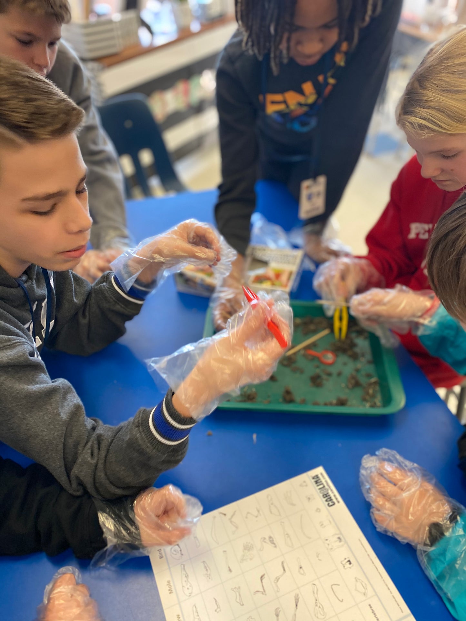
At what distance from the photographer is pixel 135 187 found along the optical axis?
2.96m

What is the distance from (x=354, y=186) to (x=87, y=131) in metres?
2.12

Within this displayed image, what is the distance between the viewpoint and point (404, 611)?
0.64 meters

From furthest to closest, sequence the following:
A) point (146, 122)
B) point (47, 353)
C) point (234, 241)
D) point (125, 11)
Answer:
point (125, 11), point (146, 122), point (234, 241), point (47, 353)

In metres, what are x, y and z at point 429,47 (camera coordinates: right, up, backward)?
(0.34, 0.45, -0.76)

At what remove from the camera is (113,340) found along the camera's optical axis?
98 cm

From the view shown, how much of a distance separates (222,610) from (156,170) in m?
1.71

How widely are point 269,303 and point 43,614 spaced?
0.55 m

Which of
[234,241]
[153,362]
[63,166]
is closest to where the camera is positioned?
[63,166]

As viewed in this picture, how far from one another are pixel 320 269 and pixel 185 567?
751 millimetres

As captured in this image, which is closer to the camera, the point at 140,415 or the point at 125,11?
the point at 140,415

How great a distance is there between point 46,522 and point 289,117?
1126 millimetres

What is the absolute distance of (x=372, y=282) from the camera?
3.84 feet

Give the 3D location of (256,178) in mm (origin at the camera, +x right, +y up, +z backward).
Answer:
(70, 390, -1312)

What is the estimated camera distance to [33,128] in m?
0.60

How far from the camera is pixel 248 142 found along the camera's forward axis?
4.00 feet

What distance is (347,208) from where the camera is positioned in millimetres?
2797

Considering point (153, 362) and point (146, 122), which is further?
point (146, 122)

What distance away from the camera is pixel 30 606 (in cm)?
65

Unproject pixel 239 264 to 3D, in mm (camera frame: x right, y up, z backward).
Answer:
(18, 126, -1216)

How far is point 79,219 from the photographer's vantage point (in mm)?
670

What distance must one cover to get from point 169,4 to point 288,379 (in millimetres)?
2637

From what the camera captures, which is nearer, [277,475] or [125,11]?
[277,475]
